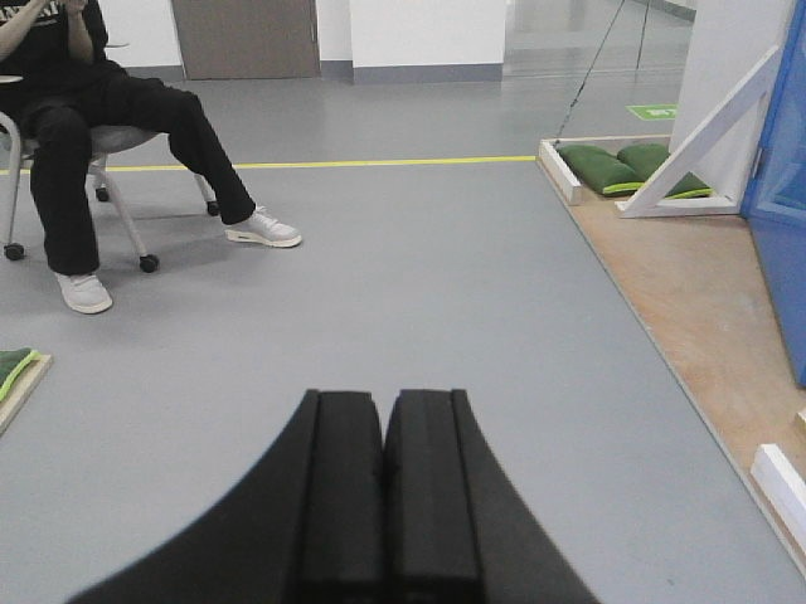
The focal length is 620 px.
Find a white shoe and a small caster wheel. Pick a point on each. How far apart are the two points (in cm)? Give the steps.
White shoe: pixel (261, 227), depth ≈ 211.1 cm
Small caster wheel: pixel (149, 263), depth ≈ 198.6 cm
Difference across the image ≈ 35.1 cm
Depth difference = 211.1 − 198.6 = 12.5 cm
Total distance = √(difference across the image² + depth difference²) = √(35.1² + 12.5²) = 37.3 cm
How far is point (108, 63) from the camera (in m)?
1.87
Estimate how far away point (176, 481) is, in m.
1.25
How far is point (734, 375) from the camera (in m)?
1.46
